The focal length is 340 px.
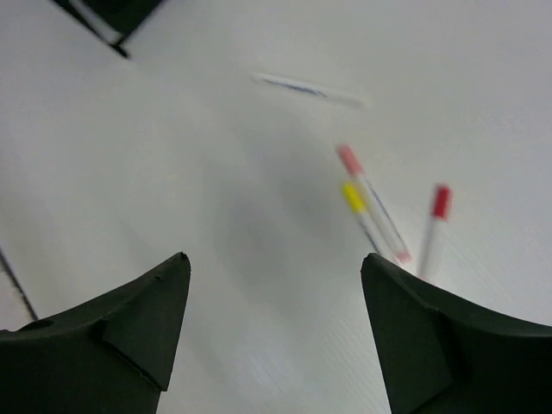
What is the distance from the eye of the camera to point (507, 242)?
301 mm

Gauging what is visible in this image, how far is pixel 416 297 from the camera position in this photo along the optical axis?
0.308 feet

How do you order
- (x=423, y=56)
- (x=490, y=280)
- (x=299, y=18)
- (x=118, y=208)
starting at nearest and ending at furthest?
(x=490, y=280), (x=423, y=56), (x=299, y=18), (x=118, y=208)

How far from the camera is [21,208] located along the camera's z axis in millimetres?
410

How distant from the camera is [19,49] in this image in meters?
0.427

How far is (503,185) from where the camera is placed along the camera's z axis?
305 millimetres

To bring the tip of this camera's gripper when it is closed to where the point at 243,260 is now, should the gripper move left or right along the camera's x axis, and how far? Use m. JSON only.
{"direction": "left", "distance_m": 0.037}

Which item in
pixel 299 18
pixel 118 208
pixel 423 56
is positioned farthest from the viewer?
pixel 118 208

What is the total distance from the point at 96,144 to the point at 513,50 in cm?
44.6

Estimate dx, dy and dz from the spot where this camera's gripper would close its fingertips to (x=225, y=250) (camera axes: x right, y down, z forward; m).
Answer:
(-0.056, 0.019, 0.205)

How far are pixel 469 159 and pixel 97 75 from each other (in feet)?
1.377

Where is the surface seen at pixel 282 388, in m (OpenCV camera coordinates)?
(0.000, 0.174, 0.332)

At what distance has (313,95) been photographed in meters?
0.347

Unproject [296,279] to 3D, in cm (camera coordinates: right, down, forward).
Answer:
(1.4, 6.7, 33.7)

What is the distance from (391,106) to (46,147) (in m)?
0.402

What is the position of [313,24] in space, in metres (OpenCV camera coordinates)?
(0.033, -0.195, 0.352)

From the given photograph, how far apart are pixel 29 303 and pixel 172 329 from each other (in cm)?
38.2

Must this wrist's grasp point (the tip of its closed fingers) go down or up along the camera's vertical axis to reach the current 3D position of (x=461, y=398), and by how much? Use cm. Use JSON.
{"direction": "down", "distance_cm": 1.8}

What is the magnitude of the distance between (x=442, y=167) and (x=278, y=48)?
0.208 m

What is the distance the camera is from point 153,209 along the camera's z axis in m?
0.374

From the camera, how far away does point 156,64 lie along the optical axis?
38.6cm

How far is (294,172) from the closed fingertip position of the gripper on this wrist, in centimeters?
20.6

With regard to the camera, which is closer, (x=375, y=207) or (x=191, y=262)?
(x=375, y=207)

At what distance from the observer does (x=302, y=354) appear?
331 millimetres

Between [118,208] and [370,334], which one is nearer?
[370,334]

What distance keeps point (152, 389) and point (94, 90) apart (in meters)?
0.401

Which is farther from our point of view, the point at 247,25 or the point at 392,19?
the point at 247,25
